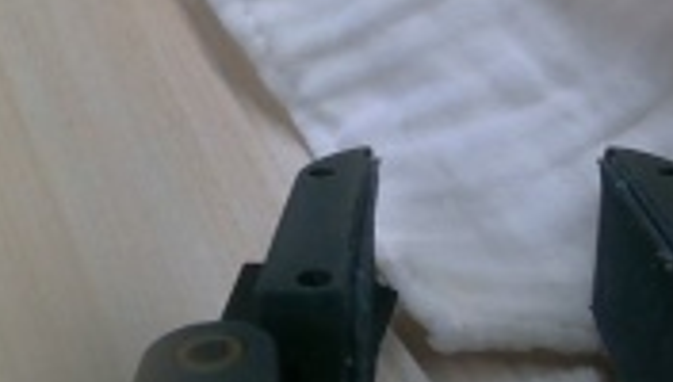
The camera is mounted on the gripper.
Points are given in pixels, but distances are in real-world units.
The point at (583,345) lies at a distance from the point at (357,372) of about 29 millimeters.
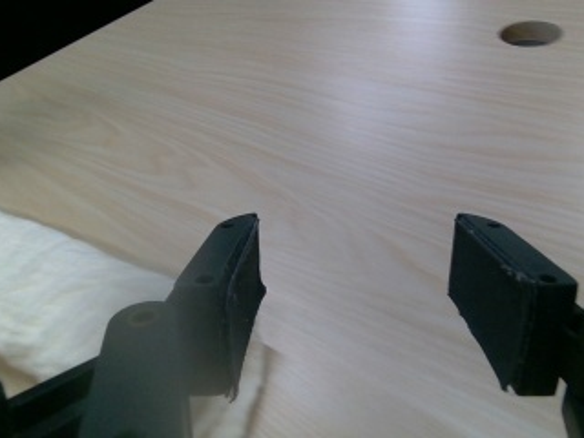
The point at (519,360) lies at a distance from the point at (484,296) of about 15 millimeters.
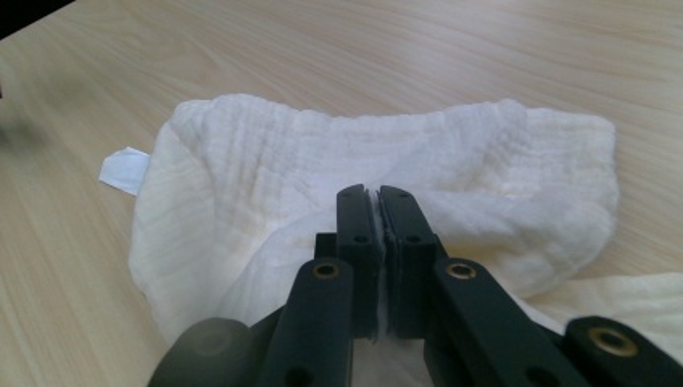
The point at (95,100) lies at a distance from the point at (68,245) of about 133 millimeters.
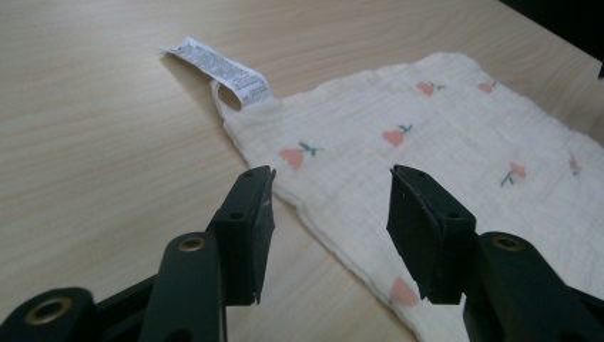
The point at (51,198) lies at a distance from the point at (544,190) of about 312 millimeters.
